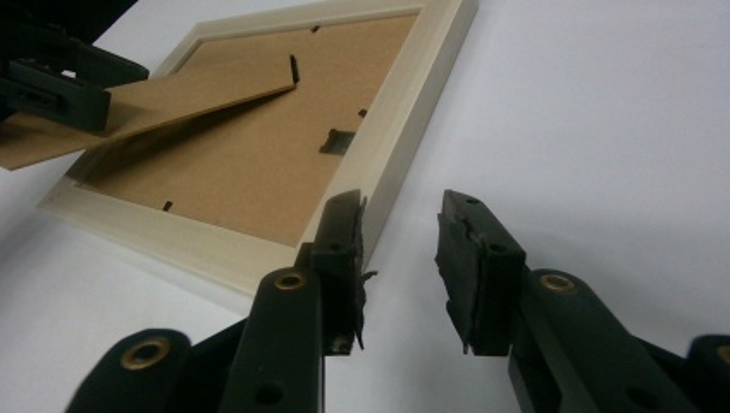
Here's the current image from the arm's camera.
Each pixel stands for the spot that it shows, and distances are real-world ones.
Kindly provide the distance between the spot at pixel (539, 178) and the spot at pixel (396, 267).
Close to 66 mm.
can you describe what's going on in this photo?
a picture frame is lying face down on a white surface, with its brown backing showing. a black gripper on the left is holding the stand on the back of it. another black gripper is open in the foreground with nothing between its fingers.
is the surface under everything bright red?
no, it's white
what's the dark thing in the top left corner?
it's part of another black robot gripper.
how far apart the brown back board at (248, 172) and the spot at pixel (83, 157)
173 mm or so.
